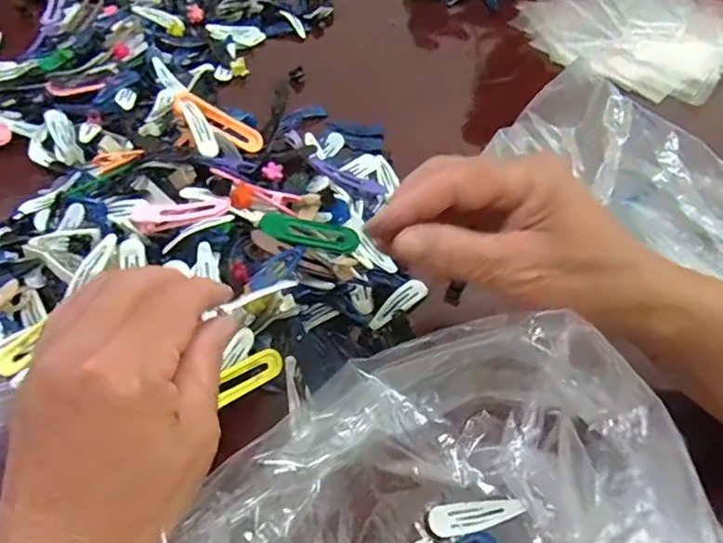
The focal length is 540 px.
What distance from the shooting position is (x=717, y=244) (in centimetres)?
36.0

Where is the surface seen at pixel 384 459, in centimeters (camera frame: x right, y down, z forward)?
(0.9, 7.5, 21.3)

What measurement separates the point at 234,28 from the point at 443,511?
446 millimetres

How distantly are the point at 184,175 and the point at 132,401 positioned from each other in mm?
180

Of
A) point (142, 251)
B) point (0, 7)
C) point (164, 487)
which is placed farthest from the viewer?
point (0, 7)

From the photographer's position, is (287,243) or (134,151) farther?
(134,151)

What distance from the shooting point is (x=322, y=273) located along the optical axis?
30.5 centimetres

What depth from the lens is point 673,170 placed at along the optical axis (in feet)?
1.252

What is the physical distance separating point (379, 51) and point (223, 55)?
0.757ft

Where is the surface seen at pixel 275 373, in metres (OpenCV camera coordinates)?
(-0.045, 0.054, 0.283)

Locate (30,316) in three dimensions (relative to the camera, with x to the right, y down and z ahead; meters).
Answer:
(-0.182, 0.025, 0.295)

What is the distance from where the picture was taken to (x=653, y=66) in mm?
515

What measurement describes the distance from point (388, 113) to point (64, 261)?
18.59 inches

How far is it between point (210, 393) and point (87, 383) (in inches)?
2.07

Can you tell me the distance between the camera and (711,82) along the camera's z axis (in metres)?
0.509

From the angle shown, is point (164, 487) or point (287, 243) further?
point (287, 243)

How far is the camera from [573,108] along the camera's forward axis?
1.366 ft

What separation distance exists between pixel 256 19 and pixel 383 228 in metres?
0.365

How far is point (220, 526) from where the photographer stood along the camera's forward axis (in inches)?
7.45

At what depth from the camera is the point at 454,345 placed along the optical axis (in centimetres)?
22.5

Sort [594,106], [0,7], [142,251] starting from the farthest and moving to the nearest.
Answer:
[0,7], [594,106], [142,251]

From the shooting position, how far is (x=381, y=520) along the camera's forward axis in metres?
0.248

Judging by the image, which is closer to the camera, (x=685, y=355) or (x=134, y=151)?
(x=685, y=355)
